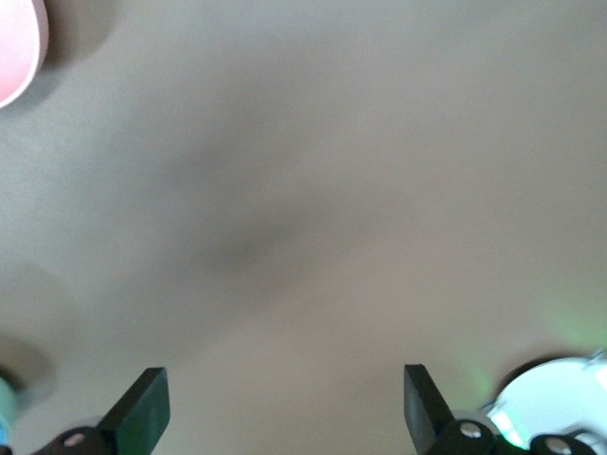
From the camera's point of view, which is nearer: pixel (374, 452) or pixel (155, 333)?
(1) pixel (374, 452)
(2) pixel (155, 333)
2
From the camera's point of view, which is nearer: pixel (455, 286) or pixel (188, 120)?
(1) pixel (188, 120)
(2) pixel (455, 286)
1
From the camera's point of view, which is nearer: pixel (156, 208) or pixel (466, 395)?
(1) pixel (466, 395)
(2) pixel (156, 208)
2
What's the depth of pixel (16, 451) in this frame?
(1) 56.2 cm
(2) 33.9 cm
1
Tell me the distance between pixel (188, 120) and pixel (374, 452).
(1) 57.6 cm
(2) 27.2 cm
1
